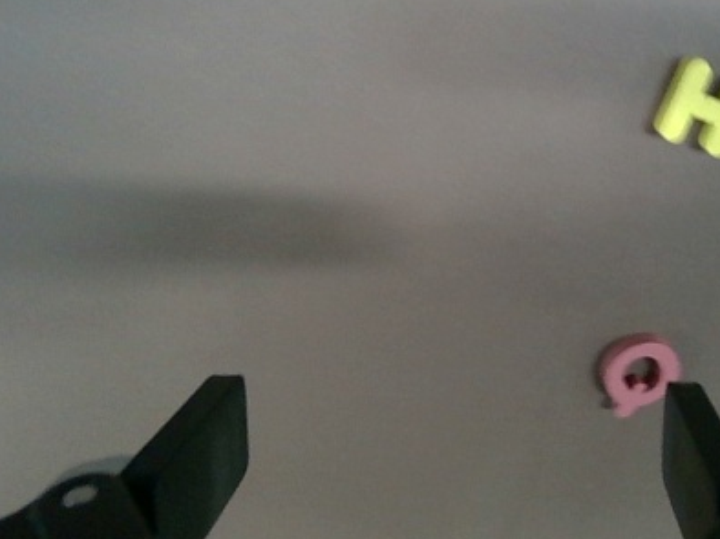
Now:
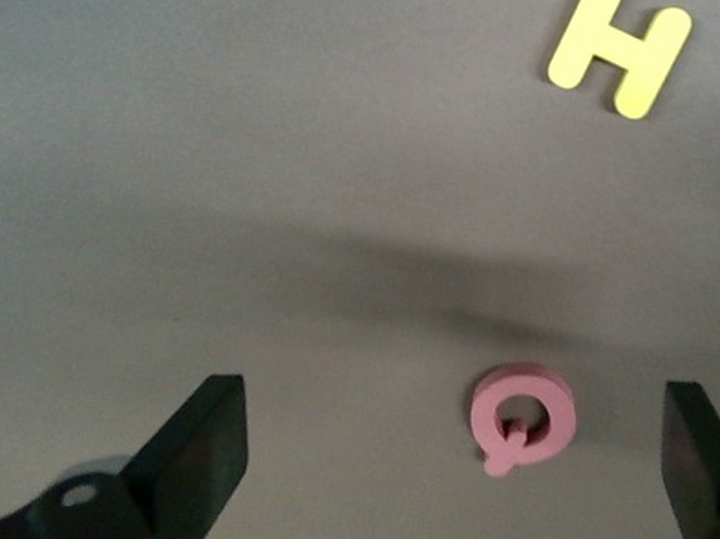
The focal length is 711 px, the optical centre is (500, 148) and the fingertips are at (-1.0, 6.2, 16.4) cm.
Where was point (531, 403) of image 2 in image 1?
[646, 360]
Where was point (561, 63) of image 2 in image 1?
[664, 120]
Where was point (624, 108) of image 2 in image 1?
[711, 150]
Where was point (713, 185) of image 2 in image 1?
out of view
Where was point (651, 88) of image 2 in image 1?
out of view
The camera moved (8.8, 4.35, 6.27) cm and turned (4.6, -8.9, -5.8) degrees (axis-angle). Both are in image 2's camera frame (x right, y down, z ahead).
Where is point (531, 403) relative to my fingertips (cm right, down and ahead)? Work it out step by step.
In image 1: (646, 360)
Lens distortion: small
Corrected for the turn = (646, 360) rotated by (-4.6, 8.9, 5.8) degrees = (745, 456)
Parallax in x = 745 - 531 = 214 px
Pixels from centre = 745 - 500 = 245 px
Depth = (focal length * move right - pixels from centre * move ahead) / parallax = (711 * 8.8 - 245 * 6.27) / 214 = (6256.8 - 1536.15) / 214 = 4720.65 / 214 = 22.1 cm
Right of the camera = (x - centre x) * depth / focal length = (531 - 500) * 22.1 / 711 = 1.0 cm
Down from the camera = (y - centre y) * depth / focal length = (403 - 148) * 22.1 / 711 = 7.9 cm
Offset = (right, down, depth) - fingertips = (1.0, 7.9, 22.1) - (-1.0, 6.2, 16.4) = (2.0, 1.7, 5.7) cm
Between the fingers? no
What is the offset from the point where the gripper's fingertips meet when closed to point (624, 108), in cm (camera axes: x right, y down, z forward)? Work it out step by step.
In image 1: (711, 150)
Lens distortion: small
Corrected for the turn = (711, 150) rotated by (-4.6, 8.9, 5.8) degrees = (835, 238)
Parallax in x = 835 - 624 = 211 px
Pixels from centre = 835 - 500 = 335 px
Depth = (focal length * move right - pixels from centre * move ahead) / parallax = (711 * 8.8 - 335 * 6.27) / 211 = (6256.8 - 2100.45) / 211 = 4156.35 / 211 = 19.7 cm
Right of the camera = (x - centre x) * depth / focal length = (624 - 500) * 19.7 / 711 = 3.4 cm
Down from the camera = (y - centre y) * depth / focal length = (108 - 148) * 19.7 / 711 = -1.1 cm
Offset = (right, down, depth) - fingertips = (3.4, -1.1, 19.7) - (-1.0, 6.2, 16.4) = (4.4, -7.3, 3.3) cm
Between the fingers? no
